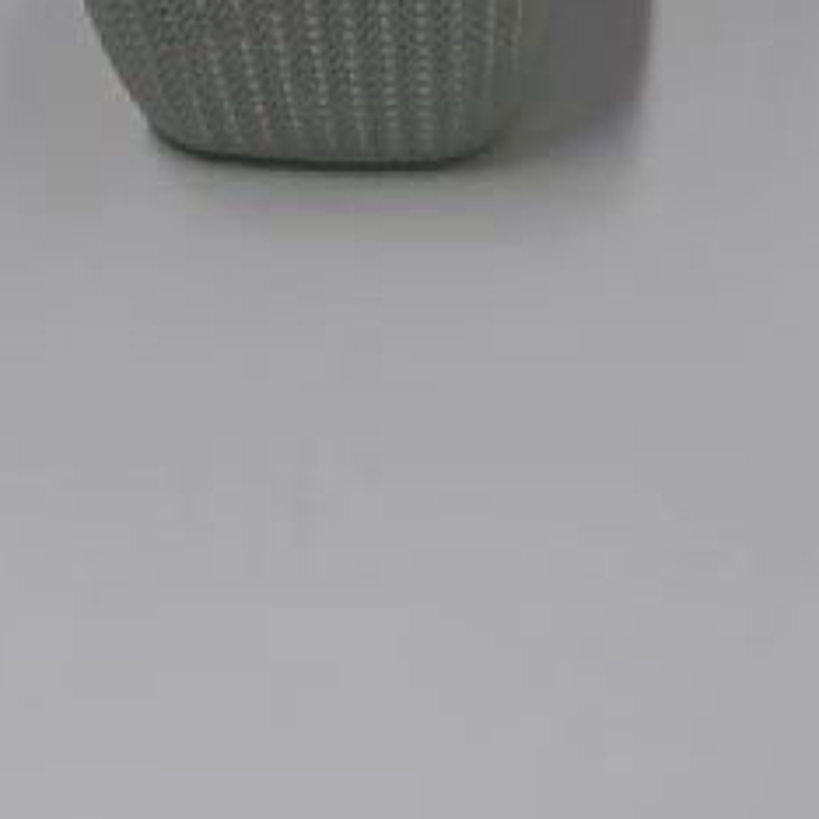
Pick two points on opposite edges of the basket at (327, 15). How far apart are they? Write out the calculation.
Physical size ≈ 12.8 cm
Edges: (92, 24), (544, 24)
Apparent size = 544 - 92 = 452 px
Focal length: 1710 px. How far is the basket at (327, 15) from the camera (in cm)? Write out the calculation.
Distance = focal length · physical size / apparent size = 1710 · 12.8 / 452 = 48.4 cm
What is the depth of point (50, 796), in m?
0.387
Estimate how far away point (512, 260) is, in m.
0.500
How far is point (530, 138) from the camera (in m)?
0.535
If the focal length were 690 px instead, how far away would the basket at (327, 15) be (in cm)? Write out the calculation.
Distance = focal length · physical size / apparent size = 690 · 12.8 / 452 = 19.5 cm
